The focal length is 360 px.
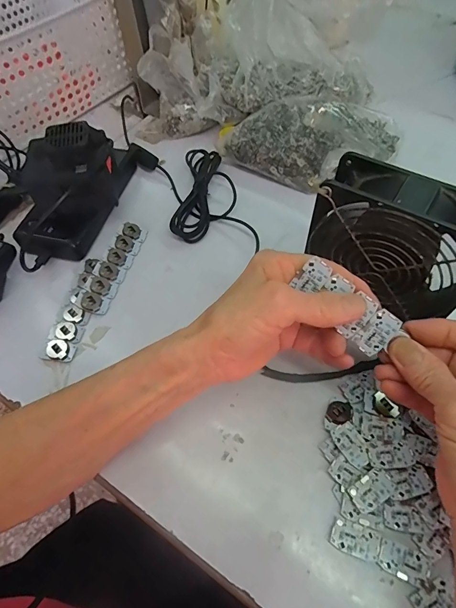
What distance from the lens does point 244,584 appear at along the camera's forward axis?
22.1 cm

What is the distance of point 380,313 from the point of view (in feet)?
0.744

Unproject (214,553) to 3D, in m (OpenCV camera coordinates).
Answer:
(-0.008, 0.161, 0.232)

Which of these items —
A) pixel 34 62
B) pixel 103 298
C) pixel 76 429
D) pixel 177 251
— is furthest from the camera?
pixel 34 62

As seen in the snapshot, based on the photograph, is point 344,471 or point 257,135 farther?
point 257,135

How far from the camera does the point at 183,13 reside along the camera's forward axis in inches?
17.18

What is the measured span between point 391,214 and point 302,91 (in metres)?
0.250

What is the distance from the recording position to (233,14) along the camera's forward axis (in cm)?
42.9

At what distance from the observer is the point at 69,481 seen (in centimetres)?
23.7

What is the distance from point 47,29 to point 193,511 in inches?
20.65

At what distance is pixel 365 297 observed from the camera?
22.7 centimetres

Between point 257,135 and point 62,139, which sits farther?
point 257,135

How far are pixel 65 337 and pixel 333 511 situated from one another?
0.249 m

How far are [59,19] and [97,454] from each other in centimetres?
48.4

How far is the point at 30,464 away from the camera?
0.224 meters

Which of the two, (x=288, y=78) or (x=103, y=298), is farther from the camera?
(x=288, y=78)

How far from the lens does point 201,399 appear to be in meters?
0.281

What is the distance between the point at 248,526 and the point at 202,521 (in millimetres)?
31

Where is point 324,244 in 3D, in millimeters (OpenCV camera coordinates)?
(76, -46, 280)

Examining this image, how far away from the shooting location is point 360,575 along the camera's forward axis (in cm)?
22.3

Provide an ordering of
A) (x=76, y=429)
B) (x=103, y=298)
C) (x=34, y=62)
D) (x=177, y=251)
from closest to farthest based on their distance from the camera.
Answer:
(x=76, y=429)
(x=103, y=298)
(x=177, y=251)
(x=34, y=62)

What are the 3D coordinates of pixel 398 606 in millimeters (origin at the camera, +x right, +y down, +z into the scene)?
(102, 180, 214)

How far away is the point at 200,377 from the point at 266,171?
27.4 cm
